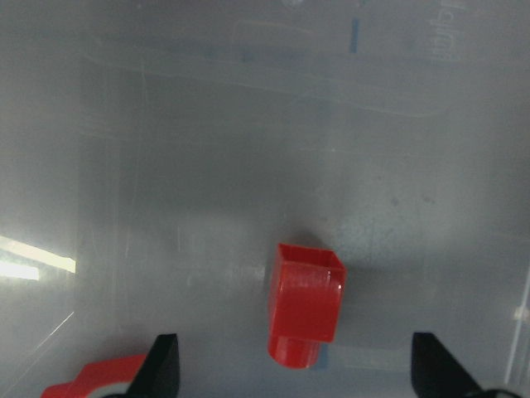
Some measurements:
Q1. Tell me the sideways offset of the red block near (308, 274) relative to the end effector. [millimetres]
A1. Right 7 millimetres

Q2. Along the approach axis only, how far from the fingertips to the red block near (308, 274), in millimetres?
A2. About 21 millimetres

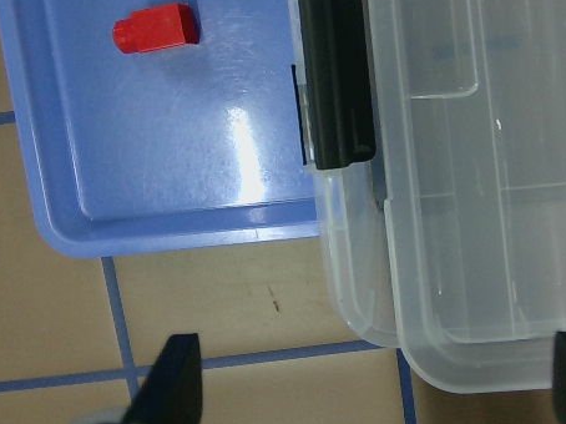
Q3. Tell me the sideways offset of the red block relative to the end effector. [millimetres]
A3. Left 145 millimetres

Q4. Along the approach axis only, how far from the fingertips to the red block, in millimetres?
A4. About 286 millimetres

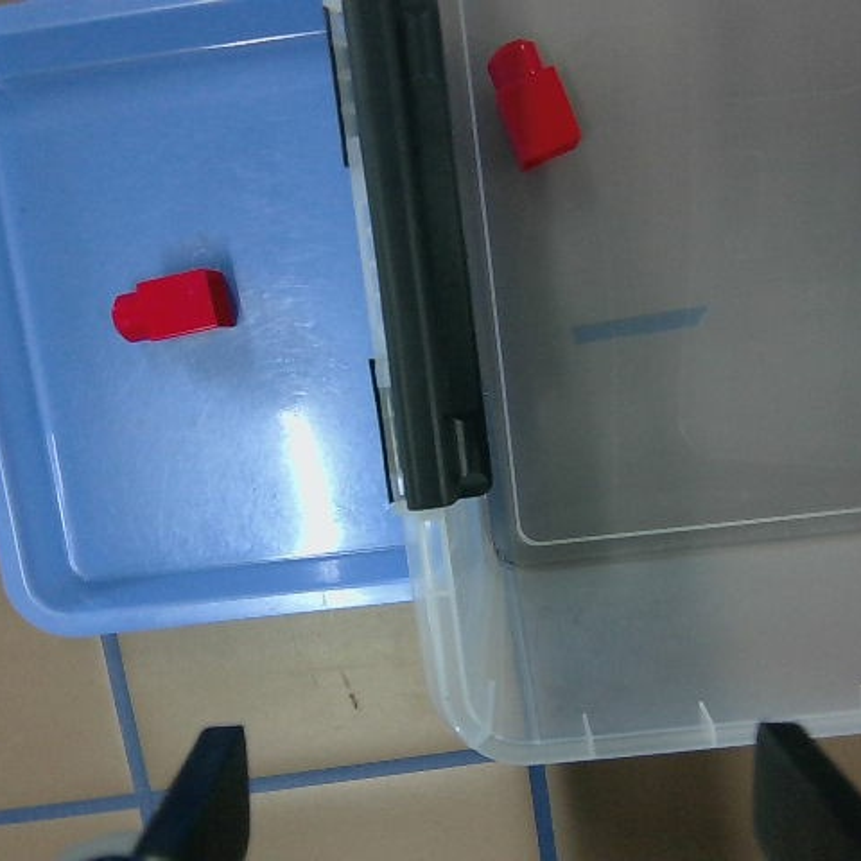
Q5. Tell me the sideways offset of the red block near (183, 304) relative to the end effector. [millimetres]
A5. Left 148 millimetres

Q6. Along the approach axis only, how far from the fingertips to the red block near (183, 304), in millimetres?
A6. About 286 millimetres

